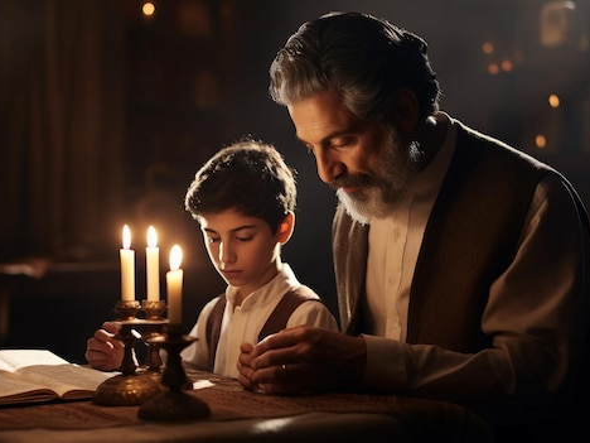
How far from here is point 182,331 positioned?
2.08 m

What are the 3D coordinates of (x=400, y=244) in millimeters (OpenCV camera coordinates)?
(303, 65, 3065)

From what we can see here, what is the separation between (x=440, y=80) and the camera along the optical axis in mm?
6976

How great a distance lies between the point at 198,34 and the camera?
7.39m

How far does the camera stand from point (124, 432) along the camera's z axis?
195 cm

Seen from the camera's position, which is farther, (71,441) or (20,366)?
(20,366)

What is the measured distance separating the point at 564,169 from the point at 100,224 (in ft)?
9.56

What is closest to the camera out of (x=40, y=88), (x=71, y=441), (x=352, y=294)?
(x=71, y=441)

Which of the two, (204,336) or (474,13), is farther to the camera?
(474,13)

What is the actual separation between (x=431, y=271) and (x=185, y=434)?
1.13 meters

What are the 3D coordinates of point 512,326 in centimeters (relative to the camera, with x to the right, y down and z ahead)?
(54, 26, 266)

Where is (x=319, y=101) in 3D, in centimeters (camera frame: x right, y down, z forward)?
(7, -32, 282)

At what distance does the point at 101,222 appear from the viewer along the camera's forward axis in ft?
22.4

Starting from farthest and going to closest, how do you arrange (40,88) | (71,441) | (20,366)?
(40,88) > (20,366) > (71,441)

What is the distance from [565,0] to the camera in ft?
21.2

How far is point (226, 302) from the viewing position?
10.8 feet

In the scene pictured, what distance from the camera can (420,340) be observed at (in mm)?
2870

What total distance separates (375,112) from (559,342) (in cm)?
76

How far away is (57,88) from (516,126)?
9.57 feet

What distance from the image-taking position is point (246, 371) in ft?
8.15

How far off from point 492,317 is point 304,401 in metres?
0.66

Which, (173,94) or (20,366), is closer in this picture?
(20,366)

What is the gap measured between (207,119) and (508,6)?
7.11 ft
